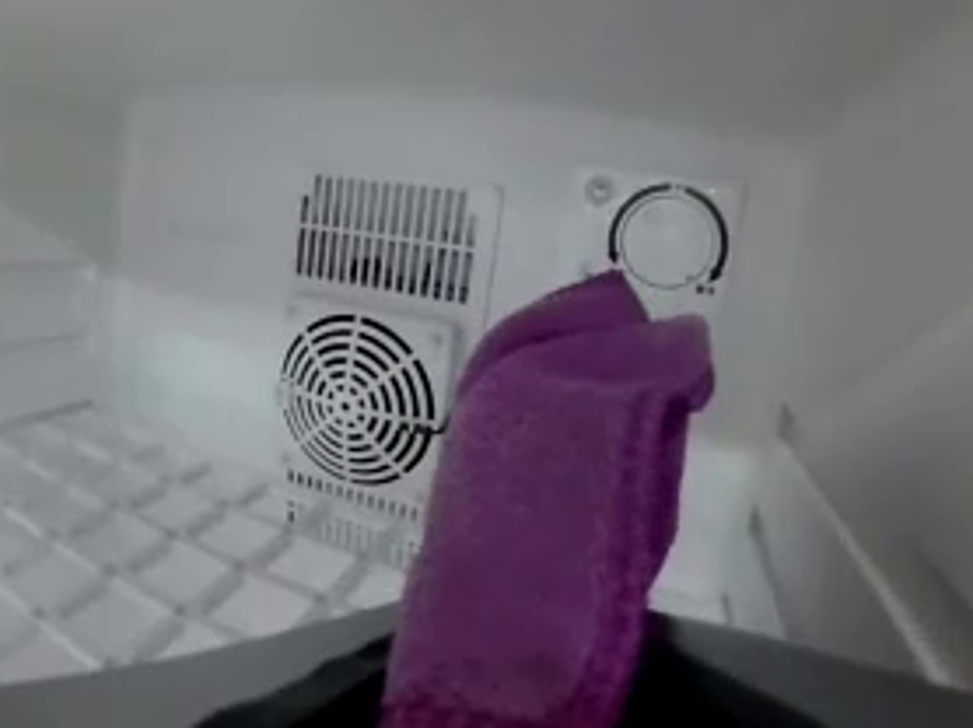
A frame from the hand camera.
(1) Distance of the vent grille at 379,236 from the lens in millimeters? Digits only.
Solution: 219
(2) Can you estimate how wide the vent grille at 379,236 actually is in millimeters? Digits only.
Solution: 46
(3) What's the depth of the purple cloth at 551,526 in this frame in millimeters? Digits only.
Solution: 78
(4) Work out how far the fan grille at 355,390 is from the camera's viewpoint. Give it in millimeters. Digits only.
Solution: 225
